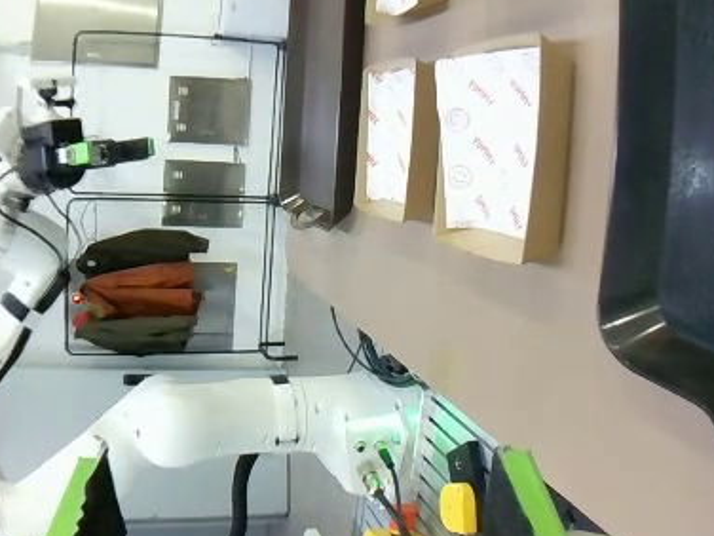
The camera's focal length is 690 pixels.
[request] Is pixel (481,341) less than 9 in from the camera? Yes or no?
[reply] No.
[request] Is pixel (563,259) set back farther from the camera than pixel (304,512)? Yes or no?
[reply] No.
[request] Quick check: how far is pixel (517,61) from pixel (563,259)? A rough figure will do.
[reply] 5 in.
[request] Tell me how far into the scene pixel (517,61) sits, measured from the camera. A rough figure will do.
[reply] 18 in.
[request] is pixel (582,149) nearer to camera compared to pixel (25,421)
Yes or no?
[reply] Yes.
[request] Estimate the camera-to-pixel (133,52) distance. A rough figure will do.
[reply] 156 in.
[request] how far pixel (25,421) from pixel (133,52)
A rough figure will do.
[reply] 96 in.
